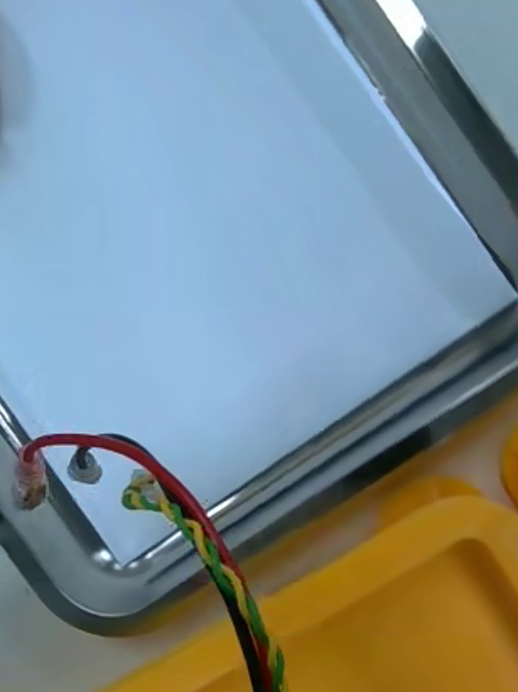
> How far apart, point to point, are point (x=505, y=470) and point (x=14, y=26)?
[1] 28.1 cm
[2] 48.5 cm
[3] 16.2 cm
1
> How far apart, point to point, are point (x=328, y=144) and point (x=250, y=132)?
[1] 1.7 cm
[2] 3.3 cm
2
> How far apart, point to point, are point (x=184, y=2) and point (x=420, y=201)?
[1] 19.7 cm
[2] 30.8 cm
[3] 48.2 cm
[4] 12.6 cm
4
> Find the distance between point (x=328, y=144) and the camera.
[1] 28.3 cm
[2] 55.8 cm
1
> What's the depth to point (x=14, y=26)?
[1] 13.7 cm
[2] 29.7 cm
2
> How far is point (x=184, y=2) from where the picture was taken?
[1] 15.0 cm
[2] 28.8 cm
2
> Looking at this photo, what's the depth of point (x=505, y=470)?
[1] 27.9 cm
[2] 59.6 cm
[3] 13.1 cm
1
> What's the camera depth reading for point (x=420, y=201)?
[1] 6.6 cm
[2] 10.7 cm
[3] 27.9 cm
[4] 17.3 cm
3
